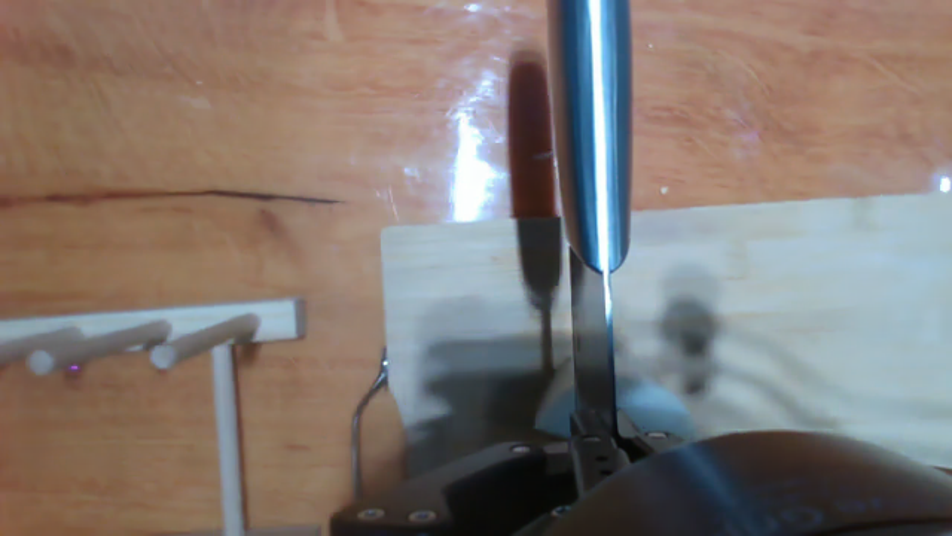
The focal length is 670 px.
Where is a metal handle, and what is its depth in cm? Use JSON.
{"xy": [589, 23], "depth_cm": 16.9}
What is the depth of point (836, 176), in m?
0.352
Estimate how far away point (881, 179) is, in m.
0.352
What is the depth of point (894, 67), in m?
0.352
